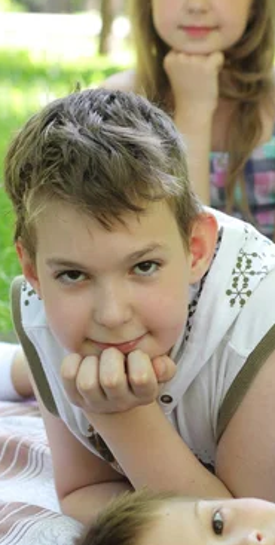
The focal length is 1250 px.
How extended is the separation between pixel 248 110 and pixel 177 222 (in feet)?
5.96

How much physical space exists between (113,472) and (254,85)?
166cm

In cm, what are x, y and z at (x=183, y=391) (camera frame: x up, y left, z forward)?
(-23, -9, 243)

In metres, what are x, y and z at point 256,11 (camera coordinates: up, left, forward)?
(0.85, -0.39, 4.08)

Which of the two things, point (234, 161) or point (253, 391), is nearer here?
point (253, 391)

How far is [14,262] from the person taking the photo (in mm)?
4896

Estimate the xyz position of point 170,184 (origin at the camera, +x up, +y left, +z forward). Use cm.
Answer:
(15, -6, 218)

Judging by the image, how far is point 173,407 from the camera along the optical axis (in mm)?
2465

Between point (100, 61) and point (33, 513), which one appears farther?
point (100, 61)

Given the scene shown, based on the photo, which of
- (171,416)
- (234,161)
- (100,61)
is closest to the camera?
(171,416)

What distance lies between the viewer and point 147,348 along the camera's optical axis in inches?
87.2

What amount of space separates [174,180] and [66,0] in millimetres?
36100

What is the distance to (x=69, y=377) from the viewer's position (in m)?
2.21

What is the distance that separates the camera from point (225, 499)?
7.00 feet

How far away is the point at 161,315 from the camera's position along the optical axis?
219cm

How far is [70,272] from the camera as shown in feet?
7.18

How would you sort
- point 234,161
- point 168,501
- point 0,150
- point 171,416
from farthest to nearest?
point 0,150, point 234,161, point 171,416, point 168,501

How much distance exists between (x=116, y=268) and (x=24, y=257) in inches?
11.6

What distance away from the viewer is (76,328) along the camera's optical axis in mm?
2189

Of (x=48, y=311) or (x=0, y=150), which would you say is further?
(x=0, y=150)

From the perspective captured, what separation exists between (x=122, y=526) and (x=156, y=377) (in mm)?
302

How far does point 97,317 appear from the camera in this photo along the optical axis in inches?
84.5

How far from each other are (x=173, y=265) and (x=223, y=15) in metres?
1.94
